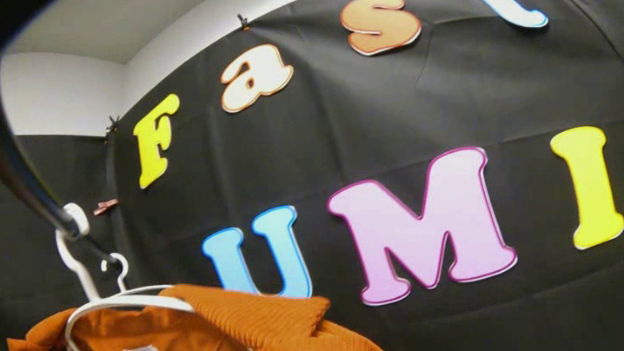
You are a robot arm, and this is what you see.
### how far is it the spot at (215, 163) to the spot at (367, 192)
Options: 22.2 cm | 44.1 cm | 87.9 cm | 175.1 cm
44.1 cm

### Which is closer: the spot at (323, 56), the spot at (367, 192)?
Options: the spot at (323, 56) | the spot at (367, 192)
the spot at (367, 192)

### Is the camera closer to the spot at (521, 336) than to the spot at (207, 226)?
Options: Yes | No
Yes

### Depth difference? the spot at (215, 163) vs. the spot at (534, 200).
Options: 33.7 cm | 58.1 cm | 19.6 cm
33.7 cm

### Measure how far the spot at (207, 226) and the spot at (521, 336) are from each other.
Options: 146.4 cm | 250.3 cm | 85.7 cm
85.7 cm

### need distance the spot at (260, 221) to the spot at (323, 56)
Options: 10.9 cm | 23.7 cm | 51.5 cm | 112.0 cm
51.5 cm

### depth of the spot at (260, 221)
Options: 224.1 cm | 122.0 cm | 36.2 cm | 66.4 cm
66.4 cm

